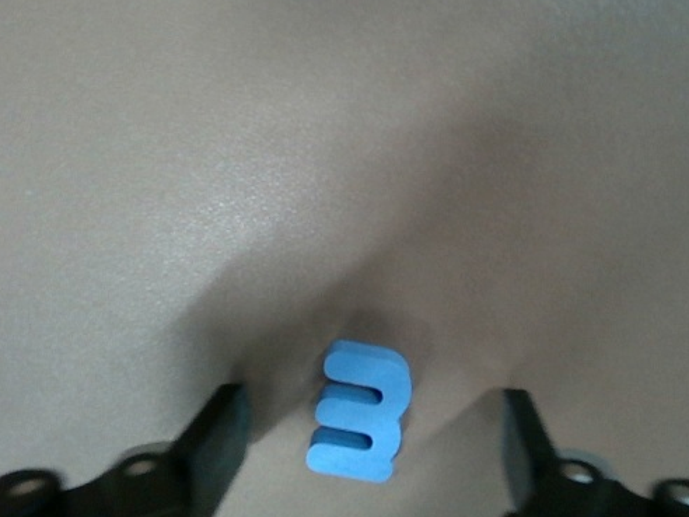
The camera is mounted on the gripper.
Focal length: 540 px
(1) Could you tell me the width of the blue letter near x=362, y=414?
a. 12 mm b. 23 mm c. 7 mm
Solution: b
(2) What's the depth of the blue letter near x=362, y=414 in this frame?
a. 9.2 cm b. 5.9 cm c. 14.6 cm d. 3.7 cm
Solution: c
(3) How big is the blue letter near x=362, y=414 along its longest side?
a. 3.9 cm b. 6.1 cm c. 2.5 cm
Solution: a
